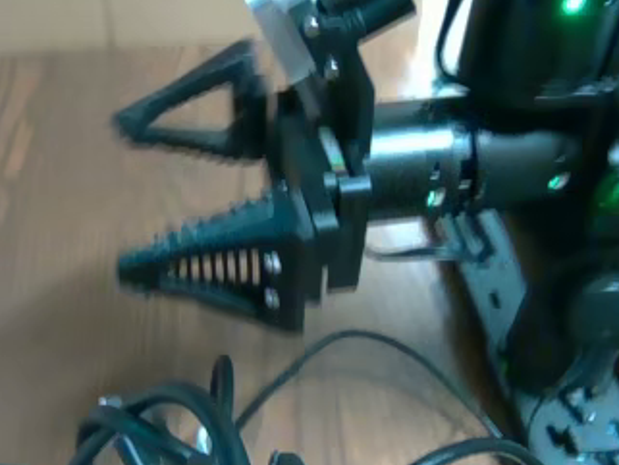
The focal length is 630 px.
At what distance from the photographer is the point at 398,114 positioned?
0.280 metres

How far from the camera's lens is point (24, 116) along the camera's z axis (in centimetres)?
68.6

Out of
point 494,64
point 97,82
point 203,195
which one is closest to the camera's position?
point 494,64

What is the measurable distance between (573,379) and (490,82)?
7.93 inches

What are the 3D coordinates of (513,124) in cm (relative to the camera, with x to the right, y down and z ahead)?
(8.5, -4.5, 27.5)

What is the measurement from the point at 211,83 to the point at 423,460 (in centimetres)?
25.8

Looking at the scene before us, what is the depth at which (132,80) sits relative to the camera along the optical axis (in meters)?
0.756

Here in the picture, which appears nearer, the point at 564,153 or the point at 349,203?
the point at 349,203

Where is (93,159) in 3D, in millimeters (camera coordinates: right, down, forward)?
(-223, -75, 631)

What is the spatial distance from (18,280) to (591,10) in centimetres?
44.9

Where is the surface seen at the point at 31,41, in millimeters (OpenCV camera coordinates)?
(-360, -247, 792)

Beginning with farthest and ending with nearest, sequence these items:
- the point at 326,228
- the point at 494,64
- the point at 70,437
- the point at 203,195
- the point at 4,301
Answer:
1. the point at 203,195
2. the point at 4,301
3. the point at 70,437
4. the point at 494,64
5. the point at 326,228

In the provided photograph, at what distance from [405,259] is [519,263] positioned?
0.192m

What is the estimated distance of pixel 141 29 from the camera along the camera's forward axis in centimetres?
80.6

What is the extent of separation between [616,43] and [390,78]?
54.2cm

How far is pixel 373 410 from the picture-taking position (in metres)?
0.429

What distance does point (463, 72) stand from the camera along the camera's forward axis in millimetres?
273

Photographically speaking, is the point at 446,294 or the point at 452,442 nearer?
the point at 452,442

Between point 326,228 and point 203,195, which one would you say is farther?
point 203,195

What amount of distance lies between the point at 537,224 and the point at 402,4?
0.446 ft

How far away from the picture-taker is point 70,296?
49.1cm

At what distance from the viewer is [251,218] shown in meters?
0.236

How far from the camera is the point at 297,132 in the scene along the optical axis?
265 mm
